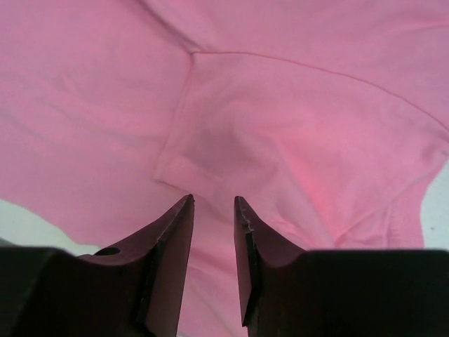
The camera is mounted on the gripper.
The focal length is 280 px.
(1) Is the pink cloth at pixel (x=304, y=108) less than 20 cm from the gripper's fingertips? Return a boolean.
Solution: true
